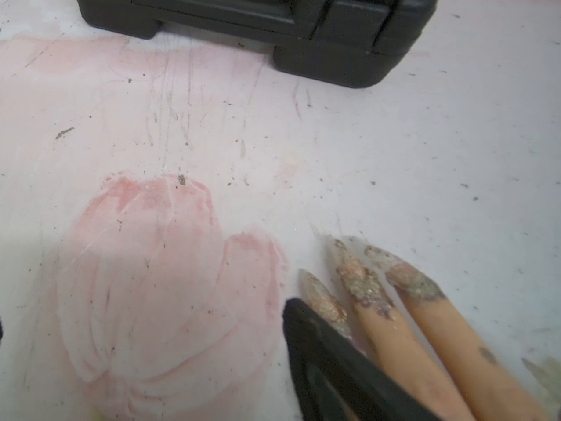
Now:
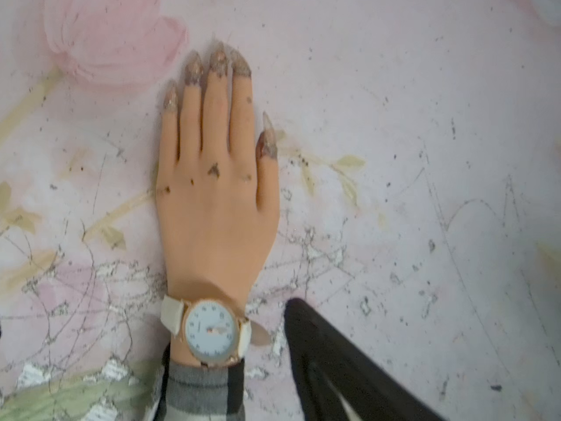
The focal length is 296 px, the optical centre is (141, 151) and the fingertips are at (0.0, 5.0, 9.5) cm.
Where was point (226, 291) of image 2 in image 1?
out of view
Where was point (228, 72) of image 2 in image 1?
[393, 300]
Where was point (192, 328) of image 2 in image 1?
out of view
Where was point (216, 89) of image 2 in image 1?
[400, 349]
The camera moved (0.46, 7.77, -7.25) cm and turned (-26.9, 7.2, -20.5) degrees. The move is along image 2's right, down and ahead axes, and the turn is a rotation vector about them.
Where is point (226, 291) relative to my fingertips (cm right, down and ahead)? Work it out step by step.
Same point in image 1: out of view, so can't triangulate
Depth by eye ≈ 19.1 cm
Right of the camera ≈ 5.5 cm
Down from the camera ≈ 8.5 cm
From the fingertips = (right, down, depth) − fingertips = (5.5, 8.5, 19.1) − (0.0, 5.0, 9.5) = (5.5, 3.5, 9.6) cm
Would the fingertips close on that exact spot? no
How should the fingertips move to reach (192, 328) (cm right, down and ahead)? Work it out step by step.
Same point in image 1: out of view, so can't triangulate
Depth by eye ≈ 17.2 cm
Right of the camera ≈ 3.0 cm
Down from the camera ≈ 9.6 cm
From the fingertips = (right, down, depth) − fingertips = (3.0, 9.6, 17.2) − (0.0, 5.0, 9.5) = (3.0, 4.6, 7.7) cm
Would the fingertips close on that exact spot? no
